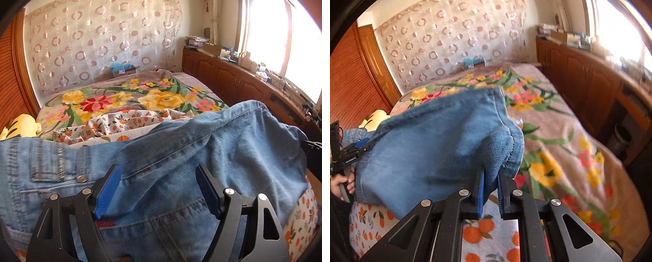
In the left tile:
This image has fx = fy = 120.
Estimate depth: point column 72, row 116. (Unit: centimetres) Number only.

59

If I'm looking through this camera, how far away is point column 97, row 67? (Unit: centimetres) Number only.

136

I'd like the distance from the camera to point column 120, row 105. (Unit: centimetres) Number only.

72

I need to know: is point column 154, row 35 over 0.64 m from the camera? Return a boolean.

True

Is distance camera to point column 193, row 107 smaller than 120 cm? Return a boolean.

True

